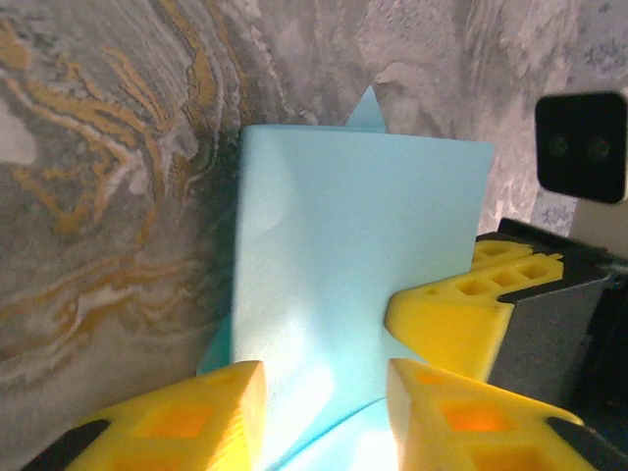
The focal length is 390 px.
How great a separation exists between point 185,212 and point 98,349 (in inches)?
1.22

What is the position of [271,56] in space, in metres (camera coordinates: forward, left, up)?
(0.087, 0.011, 0.041)

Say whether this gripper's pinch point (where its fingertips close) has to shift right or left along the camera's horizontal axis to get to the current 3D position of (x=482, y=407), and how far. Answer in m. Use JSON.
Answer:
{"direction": "right", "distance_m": 0.029}

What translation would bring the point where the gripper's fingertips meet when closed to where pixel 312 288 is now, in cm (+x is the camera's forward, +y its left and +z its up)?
(1.4, 0.3, 2.0)

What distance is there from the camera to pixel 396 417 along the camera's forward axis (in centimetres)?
8.4

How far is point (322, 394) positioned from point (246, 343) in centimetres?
4.0

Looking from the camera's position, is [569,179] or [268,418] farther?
[569,179]

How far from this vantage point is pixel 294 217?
3.74 inches

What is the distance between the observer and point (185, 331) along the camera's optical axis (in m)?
0.09

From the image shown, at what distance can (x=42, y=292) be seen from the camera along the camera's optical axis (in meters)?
0.06

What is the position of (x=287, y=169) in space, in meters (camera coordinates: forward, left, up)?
(0.090, 0.007, 0.016)

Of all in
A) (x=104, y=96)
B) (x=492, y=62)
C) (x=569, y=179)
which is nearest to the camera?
(x=104, y=96)

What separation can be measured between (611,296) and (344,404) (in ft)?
0.34

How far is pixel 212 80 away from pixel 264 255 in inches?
1.57

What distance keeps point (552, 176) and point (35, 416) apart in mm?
186

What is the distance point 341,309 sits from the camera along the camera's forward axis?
0.12m

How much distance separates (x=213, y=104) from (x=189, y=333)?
0.05 m

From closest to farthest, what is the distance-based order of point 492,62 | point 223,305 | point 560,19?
point 223,305 → point 492,62 → point 560,19

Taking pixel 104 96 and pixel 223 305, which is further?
pixel 223 305

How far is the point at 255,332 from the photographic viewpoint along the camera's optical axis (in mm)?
98

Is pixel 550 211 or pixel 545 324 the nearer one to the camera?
pixel 545 324

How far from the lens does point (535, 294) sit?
0.12 meters

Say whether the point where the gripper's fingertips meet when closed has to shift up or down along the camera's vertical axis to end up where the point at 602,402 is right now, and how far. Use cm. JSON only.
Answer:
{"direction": "down", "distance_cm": 2.5}

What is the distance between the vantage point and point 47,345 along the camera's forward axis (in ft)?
0.21

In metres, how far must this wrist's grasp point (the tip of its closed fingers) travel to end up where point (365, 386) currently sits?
0.05

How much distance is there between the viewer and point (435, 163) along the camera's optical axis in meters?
0.12

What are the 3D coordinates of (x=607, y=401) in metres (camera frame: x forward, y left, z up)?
(0.136, -0.103, -0.059)
